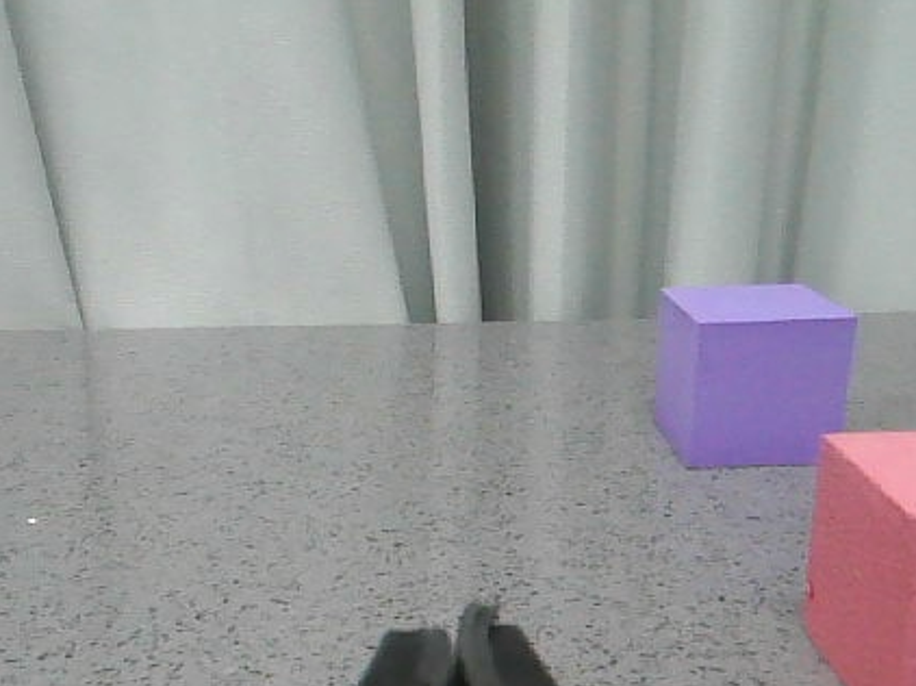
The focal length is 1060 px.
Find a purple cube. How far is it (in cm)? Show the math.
Location: (754, 374)
Endpoints: (658, 375), (849, 375)
Apparent size = 849 - 658 = 191 px
Actual size: about 7.7 cm
Distance = focal length * actual size / apparent size = 1060 * 7.7 / 191 = 42.7 cm
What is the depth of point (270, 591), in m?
0.336
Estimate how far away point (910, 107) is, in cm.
61.2
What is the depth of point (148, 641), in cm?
30.9
